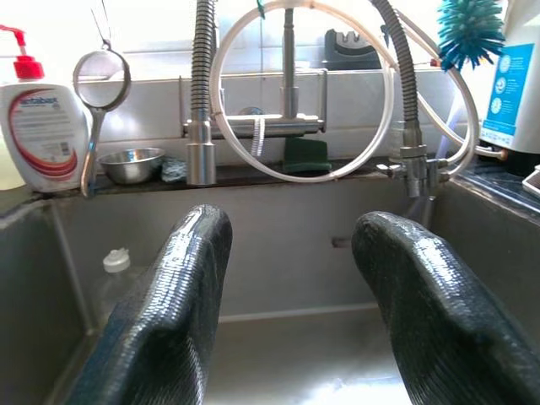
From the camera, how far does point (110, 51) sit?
0.435 meters

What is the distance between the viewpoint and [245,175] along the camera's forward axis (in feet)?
1.497

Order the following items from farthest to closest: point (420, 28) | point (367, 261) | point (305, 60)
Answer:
1. point (305, 60)
2. point (420, 28)
3. point (367, 261)

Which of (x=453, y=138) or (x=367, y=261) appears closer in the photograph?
(x=367, y=261)

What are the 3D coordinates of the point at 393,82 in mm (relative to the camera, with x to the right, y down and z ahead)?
(170, -167, 477)

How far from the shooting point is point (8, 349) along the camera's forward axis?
1.145ft

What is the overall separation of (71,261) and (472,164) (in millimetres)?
574

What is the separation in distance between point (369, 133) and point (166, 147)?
30.2cm

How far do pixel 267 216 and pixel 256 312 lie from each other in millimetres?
167

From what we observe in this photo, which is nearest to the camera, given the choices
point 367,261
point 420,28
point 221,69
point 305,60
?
point 367,261

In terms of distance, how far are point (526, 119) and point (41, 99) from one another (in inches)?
22.68

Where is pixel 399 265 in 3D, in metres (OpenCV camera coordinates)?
(0.028, 0.015, 0.076)

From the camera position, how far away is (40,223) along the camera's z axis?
1.370 feet

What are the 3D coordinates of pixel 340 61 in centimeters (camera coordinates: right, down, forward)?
(10.2, -21.2, 51.4)

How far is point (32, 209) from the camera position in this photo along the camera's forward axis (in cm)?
40.6

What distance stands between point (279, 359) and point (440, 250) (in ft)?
1.476

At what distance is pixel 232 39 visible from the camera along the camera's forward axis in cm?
41.0

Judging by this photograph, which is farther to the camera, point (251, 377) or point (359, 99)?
point (359, 99)

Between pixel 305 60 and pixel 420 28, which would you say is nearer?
pixel 420 28

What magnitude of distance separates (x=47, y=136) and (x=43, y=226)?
114 mm

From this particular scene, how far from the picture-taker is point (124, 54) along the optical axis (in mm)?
518

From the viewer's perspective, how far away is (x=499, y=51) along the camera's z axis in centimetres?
32.0

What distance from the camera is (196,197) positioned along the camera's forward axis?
456mm
